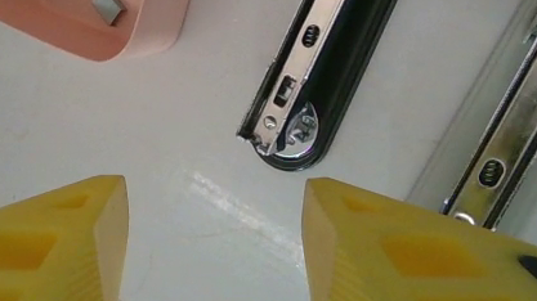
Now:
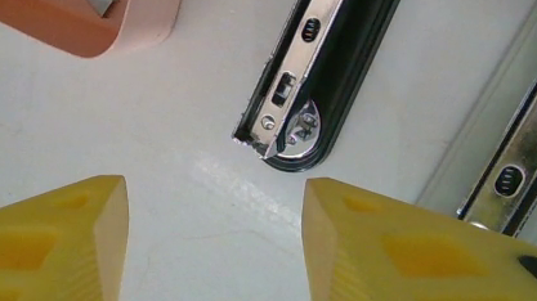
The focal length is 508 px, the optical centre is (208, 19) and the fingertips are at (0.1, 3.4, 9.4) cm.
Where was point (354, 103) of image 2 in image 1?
[350, 105]
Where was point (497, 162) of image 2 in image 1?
[481, 156]
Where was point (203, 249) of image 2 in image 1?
[204, 247]
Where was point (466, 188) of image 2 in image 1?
[453, 181]
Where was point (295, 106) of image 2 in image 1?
[295, 107]
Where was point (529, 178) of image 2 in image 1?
[509, 170]
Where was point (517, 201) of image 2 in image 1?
[498, 191]
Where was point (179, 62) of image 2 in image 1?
[184, 68]
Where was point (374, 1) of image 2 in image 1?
[369, 10]
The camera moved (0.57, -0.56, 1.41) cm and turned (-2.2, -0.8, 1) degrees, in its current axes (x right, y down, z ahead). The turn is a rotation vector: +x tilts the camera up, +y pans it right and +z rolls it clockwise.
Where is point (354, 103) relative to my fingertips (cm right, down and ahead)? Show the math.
Same point in image 1: (350, 105)
Lens distortion: small
With the camera's turn undone = (350, 105) rotated by (2.2, 0.8, -1) degrees = (358, 83)
Parallax in y = 83 - 103 = -20 px
Pixels from centre = 83 - 19 = 64 px
Depth = (focal length * move down - pixels from centre * move ahead) / parallax = (508 * (-0.56) - 64 * 1.41) / (-20) = (-284.48 - 90.24) / (-20) = -374.72 / (-20) = 18.7 cm
Right of the camera = (x - centre x) * depth / focal length = (354 - 208) * 18.7 / 508 = 5.4 cm
Down from the camera = (y - centre y) * depth / focal length = (103 - 19) * 18.7 / 508 = 3.1 cm
Offset = (right, down, depth) - fingertips = (5.4, 3.1, 18.7) - (0.1, 3.4, 9.4) = (5.3, -0.3, 9.3) cm
Is that point where the fingertips would close? no
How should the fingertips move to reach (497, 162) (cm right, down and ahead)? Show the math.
Same point in image 1: (481, 156)
Lens distortion: small
With the camera's turn undone = (481, 156) rotated by (2.2, 0.8, -1) degrees = (490, 131)
Parallax in y = 131 - 162 = -31 px
Pixels from centre = 131 - 19 = 112 px
Depth = (focal length * move down - pixels from centre * move ahead) / parallax = (508 * (-0.56) - 112 * 1.41) / (-31) = (-284.48 - 157.92) / (-31) = -442.4 / (-31) = 14.3 cm
Right of the camera = (x - centre x) * depth / focal length = (497 - 208) * 14.3 / 508 = 8.1 cm
Down from the camera = (y - centre y) * depth / focal length = (162 - 19) * 14.3 / 508 = 4.0 cm
Offset = (right, down, depth) - fingertips = (8.1, 4.0, 14.3) - (0.1, 3.4, 9.4) = (8.0, 0.6, 4.9) cm
Is that point where the fingertips would close? no
